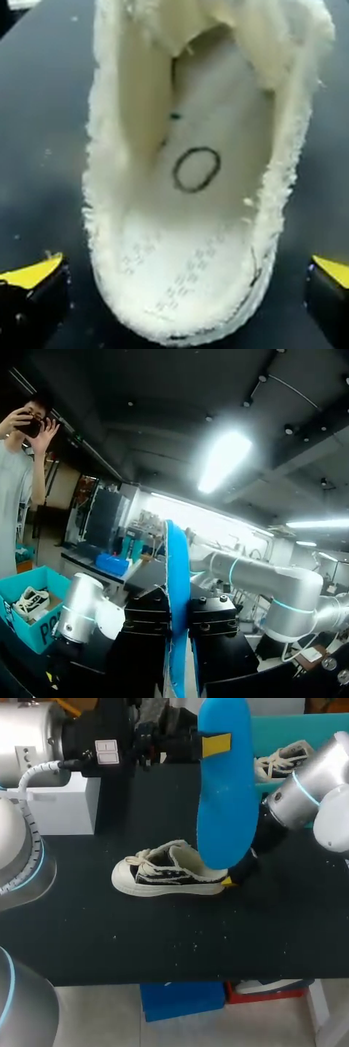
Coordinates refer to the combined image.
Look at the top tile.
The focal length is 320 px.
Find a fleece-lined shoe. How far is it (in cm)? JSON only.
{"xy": [197, 124], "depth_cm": 18.9}
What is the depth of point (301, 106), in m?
0.109
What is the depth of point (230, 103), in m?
0.202
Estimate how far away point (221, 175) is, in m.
0.167
